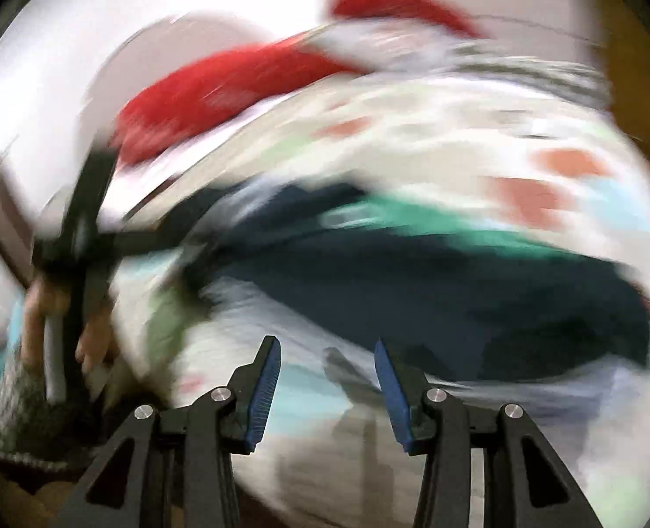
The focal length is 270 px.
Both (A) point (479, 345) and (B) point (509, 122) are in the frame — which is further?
(B) point (509, 122)

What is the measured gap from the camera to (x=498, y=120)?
11.97 inches

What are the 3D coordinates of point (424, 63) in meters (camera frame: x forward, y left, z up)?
(0.523, -0.261, 0.532)

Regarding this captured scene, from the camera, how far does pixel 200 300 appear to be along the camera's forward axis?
0.234 metres

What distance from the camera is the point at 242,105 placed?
0.684 meters

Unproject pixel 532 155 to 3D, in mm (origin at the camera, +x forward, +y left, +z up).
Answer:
(234, -251, 135)

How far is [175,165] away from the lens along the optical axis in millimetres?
607

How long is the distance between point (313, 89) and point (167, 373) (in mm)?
714

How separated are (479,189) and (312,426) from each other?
24.8 centimetres

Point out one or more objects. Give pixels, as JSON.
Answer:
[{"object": "pants", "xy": [418, 274]}]

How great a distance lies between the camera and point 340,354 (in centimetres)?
16.1

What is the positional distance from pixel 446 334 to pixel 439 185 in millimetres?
163

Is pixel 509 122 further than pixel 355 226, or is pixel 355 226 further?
pixel 509 122

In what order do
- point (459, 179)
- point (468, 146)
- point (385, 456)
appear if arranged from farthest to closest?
1. point (468, 146)
2. point (459, 179)
3. point (385, 456)

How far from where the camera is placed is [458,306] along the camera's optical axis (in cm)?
14.6

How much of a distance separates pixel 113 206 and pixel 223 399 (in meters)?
0.704

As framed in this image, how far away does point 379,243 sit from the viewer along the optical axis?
0.189 meters

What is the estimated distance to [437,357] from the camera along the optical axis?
0.136 meters
